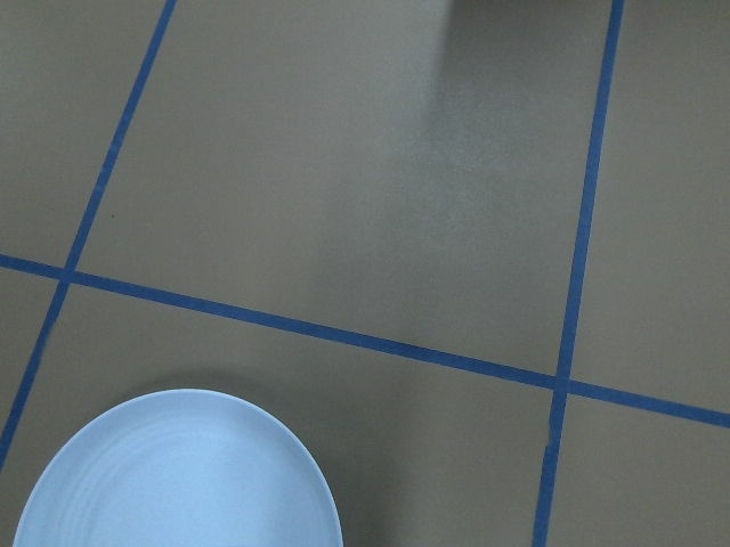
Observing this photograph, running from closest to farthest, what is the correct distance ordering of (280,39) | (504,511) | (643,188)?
(504,511) < (643,188) < (280,39)

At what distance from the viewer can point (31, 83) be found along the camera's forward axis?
1.577 ft

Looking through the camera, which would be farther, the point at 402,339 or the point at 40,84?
the point at 40,84

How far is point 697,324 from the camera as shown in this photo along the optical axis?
0.401 m

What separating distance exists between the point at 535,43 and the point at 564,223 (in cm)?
16.8

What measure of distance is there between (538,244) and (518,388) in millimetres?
115

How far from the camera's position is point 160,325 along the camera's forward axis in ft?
1.383

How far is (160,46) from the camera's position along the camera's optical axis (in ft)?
1.587

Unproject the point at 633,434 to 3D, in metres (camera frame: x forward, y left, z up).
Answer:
(0.385, -0.195, -0.119)

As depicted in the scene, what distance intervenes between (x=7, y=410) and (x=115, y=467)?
0.105 m

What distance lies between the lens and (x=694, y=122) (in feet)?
1.446

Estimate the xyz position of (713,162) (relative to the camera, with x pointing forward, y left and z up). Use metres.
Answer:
(0.432, -0.285, 0.090)

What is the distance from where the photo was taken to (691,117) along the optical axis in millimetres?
442

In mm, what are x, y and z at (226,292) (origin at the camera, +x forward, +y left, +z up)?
(425, 113, -17)

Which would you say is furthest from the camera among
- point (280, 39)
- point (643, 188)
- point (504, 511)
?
point (280, 39)

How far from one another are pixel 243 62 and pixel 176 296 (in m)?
0.219

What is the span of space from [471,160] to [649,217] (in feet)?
0.488

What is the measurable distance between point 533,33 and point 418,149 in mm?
152

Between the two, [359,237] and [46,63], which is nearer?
[359,237]

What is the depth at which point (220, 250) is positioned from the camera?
43.4 cm

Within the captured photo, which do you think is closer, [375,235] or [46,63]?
[375,235]

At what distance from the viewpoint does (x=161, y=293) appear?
0.428 meters

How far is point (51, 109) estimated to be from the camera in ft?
1.551
